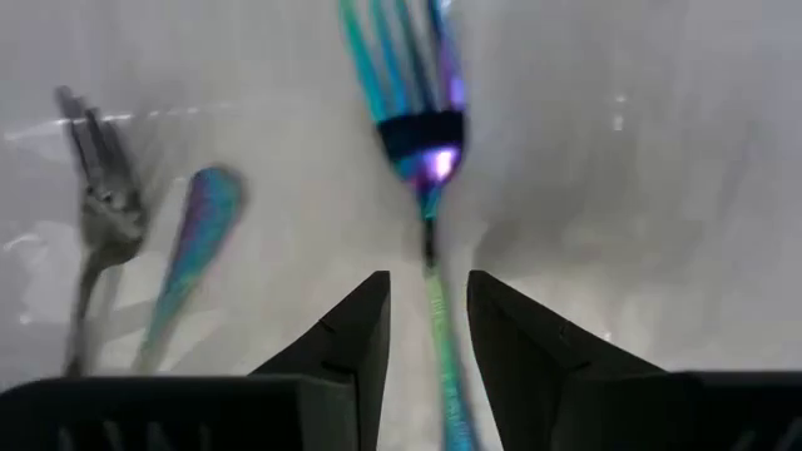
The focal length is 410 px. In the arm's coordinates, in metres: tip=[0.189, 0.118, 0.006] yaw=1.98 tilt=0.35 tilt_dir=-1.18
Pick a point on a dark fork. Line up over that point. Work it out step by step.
Dark fork: pixel (419, 113)
Going straight down, the gripper lands at: (454, 264)
Offset right in the picture ≈ -0.010 m
Offset up in the picture ≈ 0.045 m
Picture right, in the arm's axes = (cos(yaw), sin(yaw)) = (cos(1.98), sin(1.98)) = (-0.398, 0.917)
Picture up, in the arm's axes = (-sin(yaw), cos(yaw)) = (-0.917, -0.398)
Move = offset right × picture right + offset up × picture up = -0.010 × (-0.398, 0.917) + 0.045 × (-0.917, -0.398) = (-0.037, -0.027) m
New position = tip + move = (0.189, 0.118) + (-0.037, -0.027) = (0.152, 0.091) m
Length of the move = √((-0.037)² + (-0.027)²) = 0.046 m
Lined up already (within 0.02 m)? 0.046 ≥ 0.02, so no
